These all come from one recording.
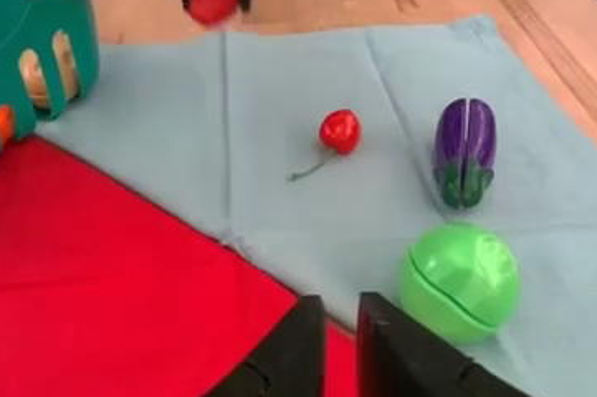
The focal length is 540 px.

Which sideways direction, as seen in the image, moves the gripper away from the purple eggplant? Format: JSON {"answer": "left"}
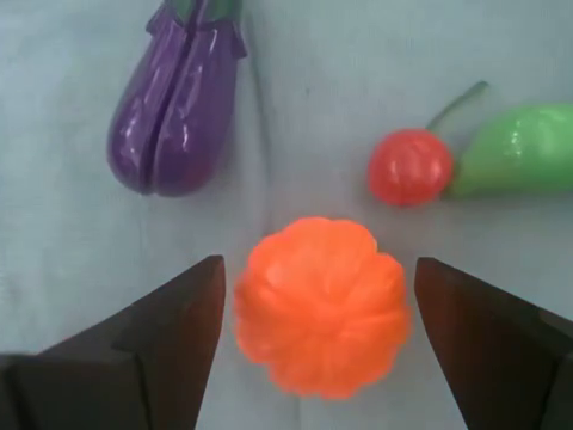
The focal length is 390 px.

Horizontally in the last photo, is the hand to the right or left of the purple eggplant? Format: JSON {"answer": "right"}
